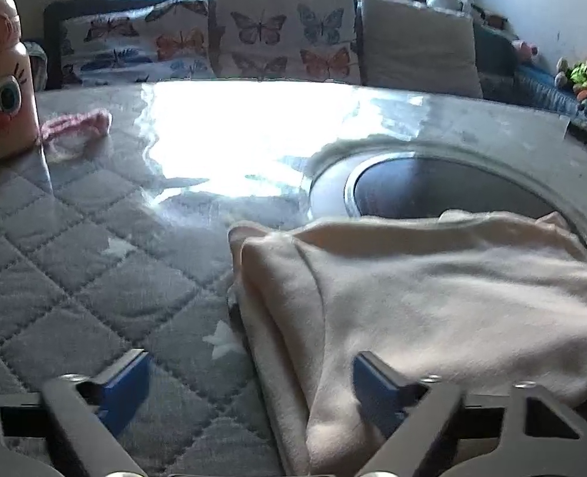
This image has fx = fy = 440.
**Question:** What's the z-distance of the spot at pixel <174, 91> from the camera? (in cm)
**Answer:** 51.7 centimeters

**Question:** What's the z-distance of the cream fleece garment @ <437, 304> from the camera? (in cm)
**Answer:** 22.0 centimeters

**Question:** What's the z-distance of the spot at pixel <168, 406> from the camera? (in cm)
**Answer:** 17.2 centimeters

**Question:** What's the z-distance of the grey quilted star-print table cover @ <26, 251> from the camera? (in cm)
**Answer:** 24.2 centimeters

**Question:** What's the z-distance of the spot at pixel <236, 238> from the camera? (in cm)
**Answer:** 24.0 centimeters

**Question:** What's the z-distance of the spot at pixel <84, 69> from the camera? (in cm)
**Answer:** 142.5 centimeters

